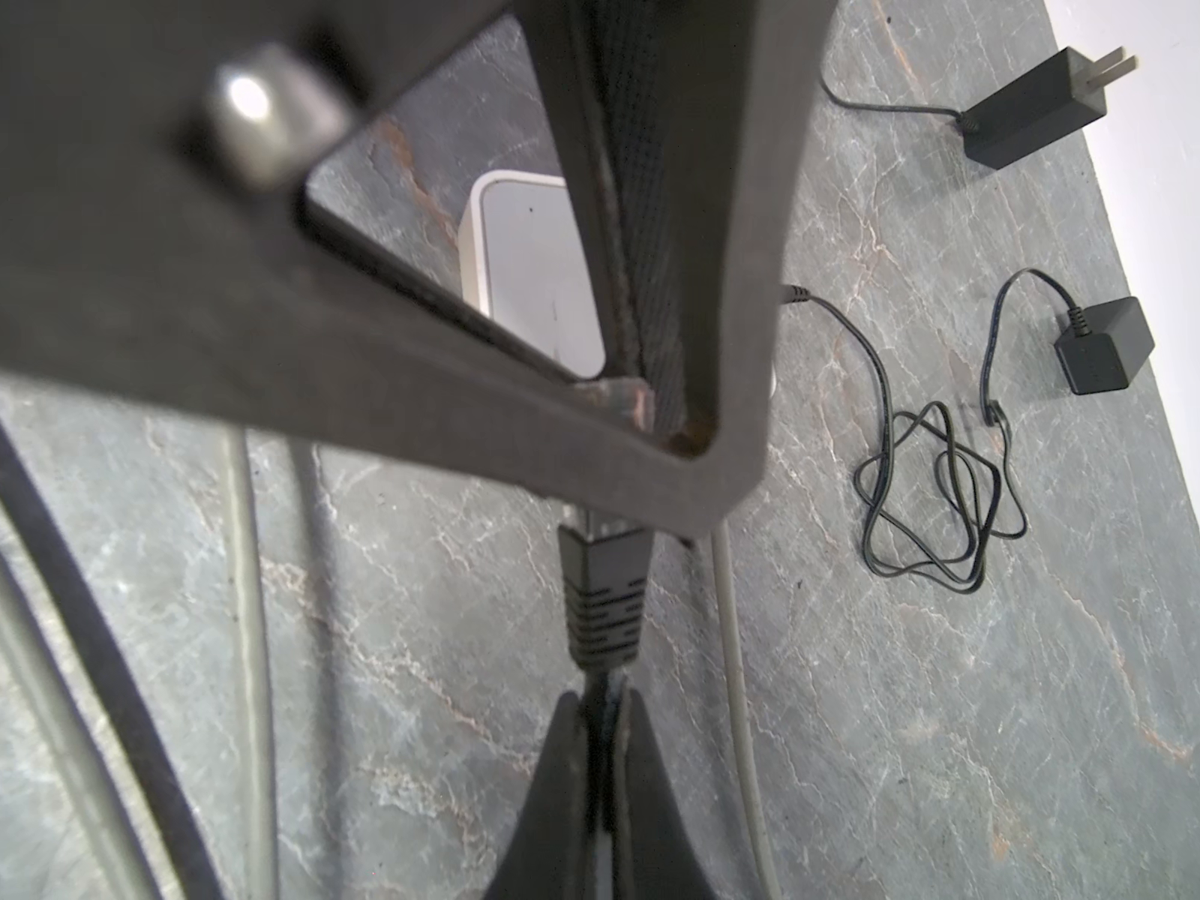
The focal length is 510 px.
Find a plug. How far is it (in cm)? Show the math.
Location: (1048, 104)
Endpoints: (1031, 69), (1066, 134)
Size in the image = √((1066 − 1031)² + (134 − 69)²) = 74 px
True size ≈ 3.7 cm
Depth = focal length × true size / size in the image = 510 × 3.7 / 74 = 25.5 cm
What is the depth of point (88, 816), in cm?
11.3
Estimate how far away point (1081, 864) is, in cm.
26.7
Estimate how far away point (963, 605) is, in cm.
24.6
